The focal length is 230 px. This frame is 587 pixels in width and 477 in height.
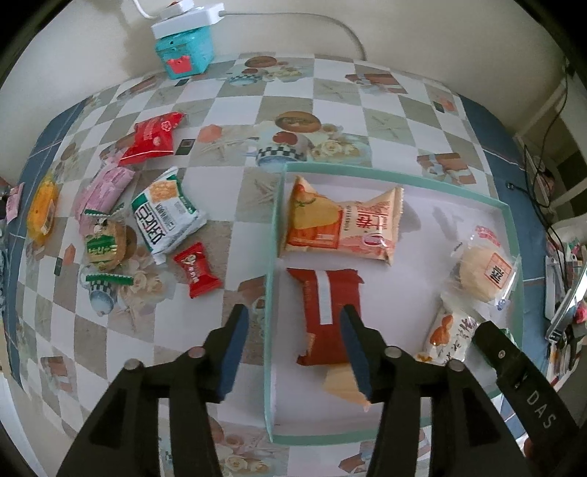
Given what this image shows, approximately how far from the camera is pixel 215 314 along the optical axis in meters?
0.177

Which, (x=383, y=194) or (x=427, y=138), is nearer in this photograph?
(x=383, y=194)

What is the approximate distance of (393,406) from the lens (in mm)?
50

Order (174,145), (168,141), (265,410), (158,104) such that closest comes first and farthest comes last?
1. (265,410)
2. (168,141)
3. (174,145)
4. (158,104)

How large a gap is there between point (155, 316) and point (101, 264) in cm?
7.8

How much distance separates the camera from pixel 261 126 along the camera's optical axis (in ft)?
0.747

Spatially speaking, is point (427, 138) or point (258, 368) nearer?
point (258, 368)

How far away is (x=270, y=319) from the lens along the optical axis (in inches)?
6.17

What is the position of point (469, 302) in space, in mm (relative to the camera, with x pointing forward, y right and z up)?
(170, 176, -50)

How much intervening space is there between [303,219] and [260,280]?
63 mm

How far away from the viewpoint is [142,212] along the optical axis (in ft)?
0.552

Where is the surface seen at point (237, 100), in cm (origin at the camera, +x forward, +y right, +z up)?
(24.0, -7.2, 19.8)

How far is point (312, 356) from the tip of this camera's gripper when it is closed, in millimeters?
46

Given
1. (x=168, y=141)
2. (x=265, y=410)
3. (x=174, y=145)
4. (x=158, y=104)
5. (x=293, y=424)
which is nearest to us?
(x=265, y=410)

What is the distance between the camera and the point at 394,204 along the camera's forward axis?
0.173 m

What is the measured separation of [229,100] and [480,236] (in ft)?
1.090

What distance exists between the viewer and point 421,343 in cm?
17.2

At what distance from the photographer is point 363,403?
0.416 feet

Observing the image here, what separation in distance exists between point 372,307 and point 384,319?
0.016 meters

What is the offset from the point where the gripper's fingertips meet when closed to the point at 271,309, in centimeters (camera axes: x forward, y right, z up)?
(3.0, -1.5, -0.7)

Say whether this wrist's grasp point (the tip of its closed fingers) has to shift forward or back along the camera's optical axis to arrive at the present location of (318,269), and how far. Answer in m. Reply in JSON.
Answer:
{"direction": "forward", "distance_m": 0.056}

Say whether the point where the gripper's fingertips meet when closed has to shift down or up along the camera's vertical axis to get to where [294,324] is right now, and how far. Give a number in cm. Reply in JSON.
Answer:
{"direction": "down", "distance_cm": 2.3}

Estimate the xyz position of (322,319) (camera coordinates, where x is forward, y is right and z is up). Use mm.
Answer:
(152, 21, -47)

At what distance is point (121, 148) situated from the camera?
222 mm

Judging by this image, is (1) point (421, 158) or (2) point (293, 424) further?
(1) point (421, 158)

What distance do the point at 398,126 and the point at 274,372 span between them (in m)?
0.314

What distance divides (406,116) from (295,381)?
347mm
